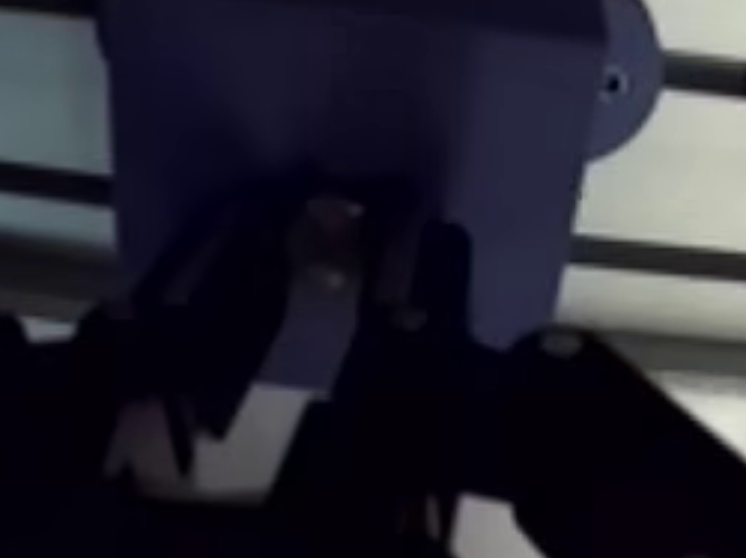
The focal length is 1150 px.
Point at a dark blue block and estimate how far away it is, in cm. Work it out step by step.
Location: (353, 7)
Endpoints: (105, 45), (588, 126)
Size in pixels = √((588 - 105)² + (126 - 45)²) = 490 px
Real size ≈ 7.3 cm
Distance = focal length · real size / size in pixels = 1150 · 7.3 / 490 = 17.1 cm
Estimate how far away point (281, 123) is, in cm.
17.0
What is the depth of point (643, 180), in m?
0.26
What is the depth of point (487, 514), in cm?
30.8
